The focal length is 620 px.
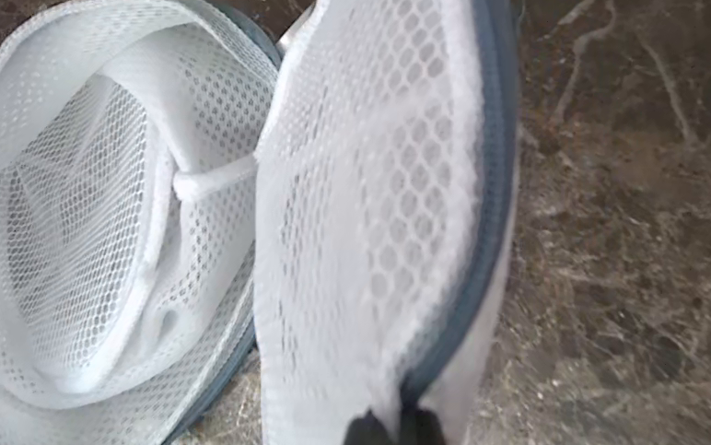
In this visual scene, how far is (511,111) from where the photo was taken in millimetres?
93

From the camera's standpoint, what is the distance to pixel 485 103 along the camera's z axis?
0.092 m

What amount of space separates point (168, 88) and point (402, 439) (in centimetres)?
16.7

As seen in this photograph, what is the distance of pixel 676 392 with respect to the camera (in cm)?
21.3

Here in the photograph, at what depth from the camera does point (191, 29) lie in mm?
234

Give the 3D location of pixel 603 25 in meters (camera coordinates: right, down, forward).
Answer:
(0.091, -0.067, 0.214)

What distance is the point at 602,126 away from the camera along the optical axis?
21.7 cm

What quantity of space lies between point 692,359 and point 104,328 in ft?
0.664

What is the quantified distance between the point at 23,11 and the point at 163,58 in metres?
0.161

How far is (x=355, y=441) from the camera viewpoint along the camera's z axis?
9.3 cm

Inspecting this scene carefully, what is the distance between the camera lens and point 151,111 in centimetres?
21.9

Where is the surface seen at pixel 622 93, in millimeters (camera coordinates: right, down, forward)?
(96, -44, 213)

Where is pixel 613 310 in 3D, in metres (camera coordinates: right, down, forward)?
(0.090, 0.027, 0.219)

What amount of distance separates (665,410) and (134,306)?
0.604 ft

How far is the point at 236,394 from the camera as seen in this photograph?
0.283 metres

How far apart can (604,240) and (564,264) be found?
16 mm

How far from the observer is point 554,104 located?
22.3cm
